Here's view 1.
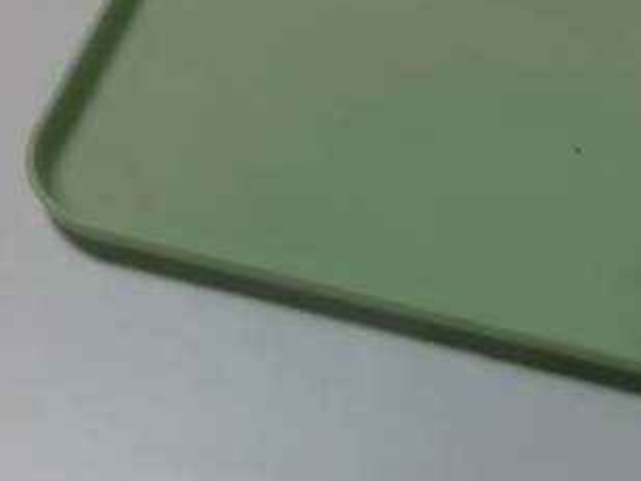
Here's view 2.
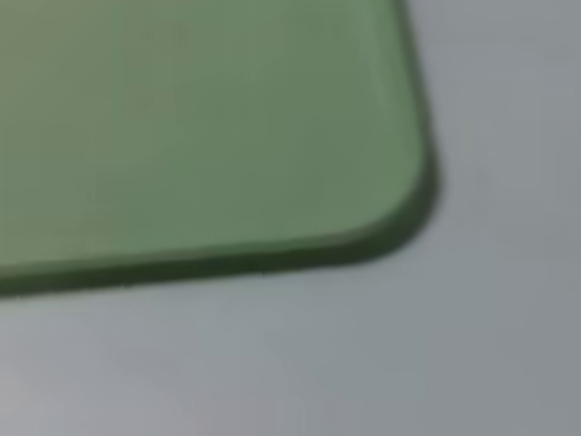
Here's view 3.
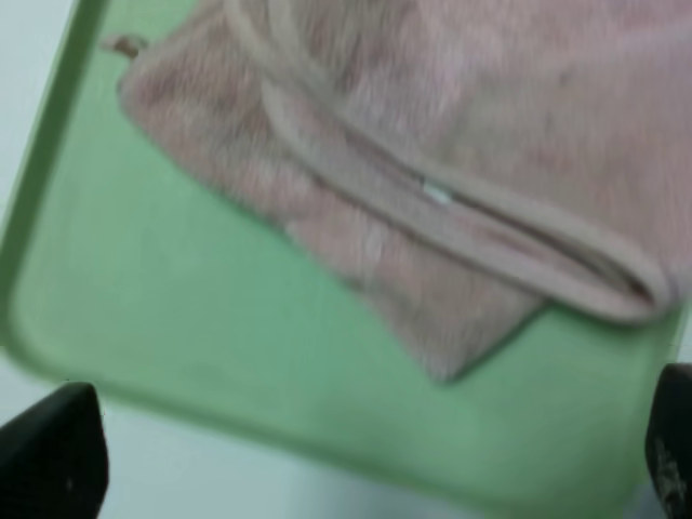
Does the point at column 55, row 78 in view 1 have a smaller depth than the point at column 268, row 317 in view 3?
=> no
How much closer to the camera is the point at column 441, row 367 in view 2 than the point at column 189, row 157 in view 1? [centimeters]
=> 6.9 cm
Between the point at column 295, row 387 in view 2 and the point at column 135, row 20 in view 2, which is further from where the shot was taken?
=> the point at column 135, row 20 in view 2
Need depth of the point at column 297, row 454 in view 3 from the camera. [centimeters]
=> 26.1 cm
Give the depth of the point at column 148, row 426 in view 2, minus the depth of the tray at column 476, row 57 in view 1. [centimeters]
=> -9.1 cm
